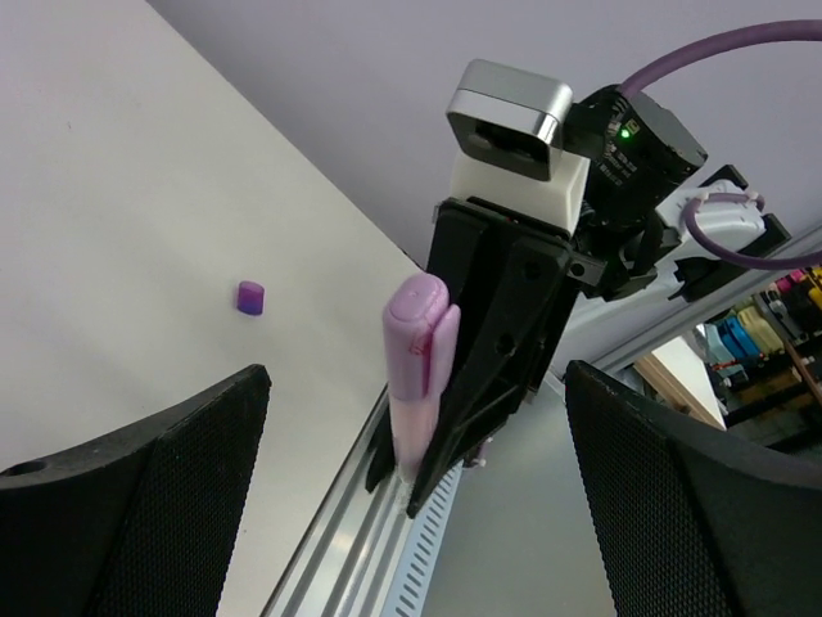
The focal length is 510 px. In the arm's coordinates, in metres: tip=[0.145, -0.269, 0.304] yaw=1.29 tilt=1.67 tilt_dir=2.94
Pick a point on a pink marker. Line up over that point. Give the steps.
Pink marker: pixel (420, 324)
Going straight down, the gripper lands at: (412, 373)
Error right in the picture ≈ -0.012 m
Error up in the picture ≈ -0.001 m
Picture right, in the arm's axes = (cos(yaw), sin(yaw)) = (cos(1.29), sin(1.29)) = (0.277, 0.961)
Picture up, in the arm's axes = (-sin(yaw), cos(yaw)) = (-0.961, 0.277)
Move = error right × picture right + error up × picture up = -0.012 × (0.277, 0.961) + (-0.001) × (-0.961, 0.277) = (-0.002, -0.012) m
Target = tip + move = (0.145, -0.269) + (-0.002, -0.012) = (0.143, -0.281) m
Length of the move = √((-0.002)² + (-0.012)²) = 0.012 m
Lined up before the move (within 0.02 m)? 0.012 < 0.02, so yes
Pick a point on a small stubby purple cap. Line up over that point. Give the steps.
Small stubby purple cap: pixel (249, 292)
Going straight down, the gripper lands at: (412, 373)
Error right in the picture ≈ 0.008 m, ignoring height (the point only appears left of the landing spot because of the viewpoint)
Error up in the picture ≈ 0.290 m
Picture right, in the arm's axes = (cos(yaw), sin(yaw)) = (cos(1.29), sin(1.29)) = (0.277, 0.961)
Picture up, in the arm's axes = (-sin(yaw), cos(yaw)) = (-0.961, 0.277)
Move = error right × picture right + error up × picture up = 0.008 × (0.277, 0.961) + 0.290 × (-0.961, 0.277) = (-0.276, 0.088) m
Target = tip + move = (0.145, -0.269) + (-0.276, 0.088) = (-0.131, -0.181) m
Length of the move = √((-0.276)² + 0.088²) = 0.290 m
Lined up before the move (within 0.02 m)? 0.290 ≥ 0.02, so no
